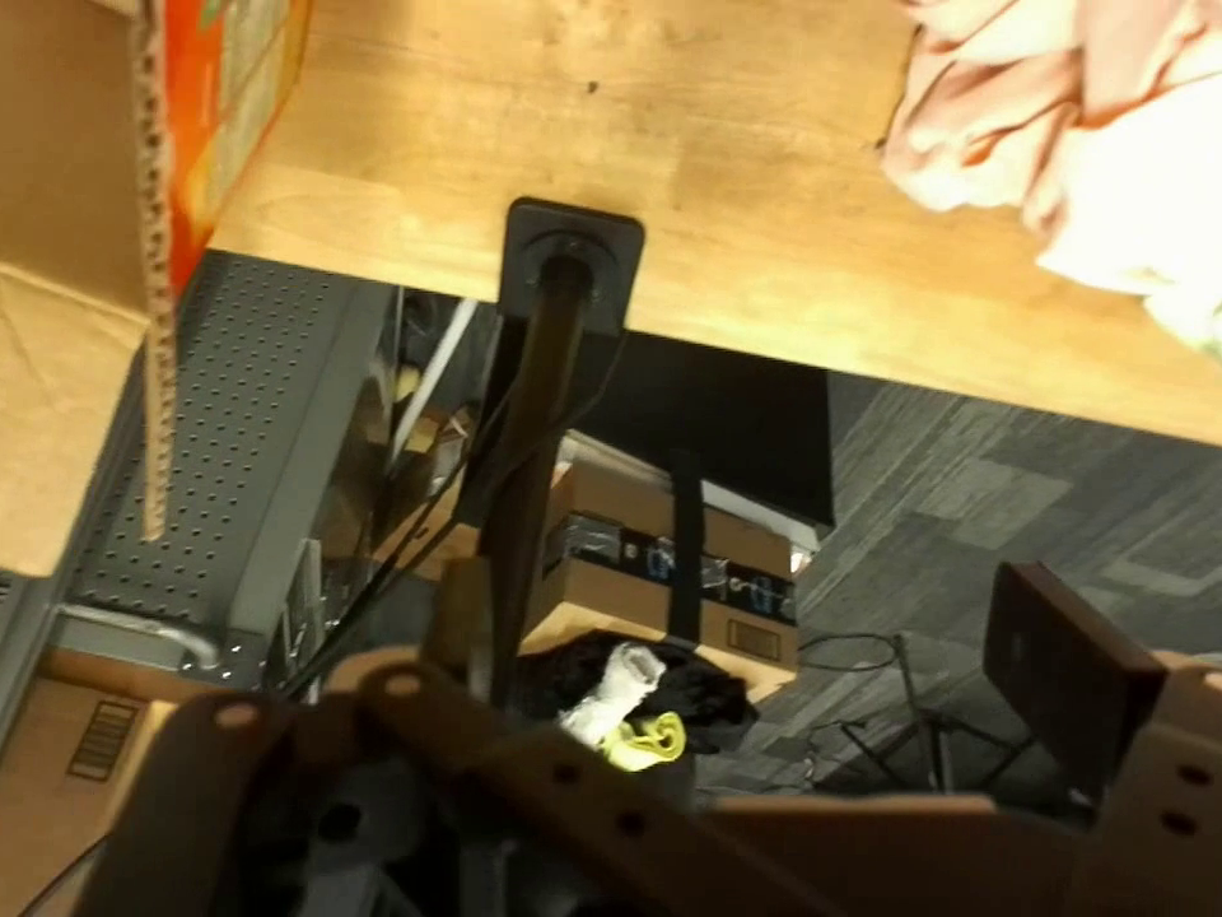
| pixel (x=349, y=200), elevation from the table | 0.0 inches |
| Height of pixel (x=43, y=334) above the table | 7.2 inches |
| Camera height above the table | 16.2 inches |
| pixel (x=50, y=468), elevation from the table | 8.6 inches |
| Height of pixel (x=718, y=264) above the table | 0.0 inches |
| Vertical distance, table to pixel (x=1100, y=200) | 3.5 inches |
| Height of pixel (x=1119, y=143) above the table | 3.6 inches |
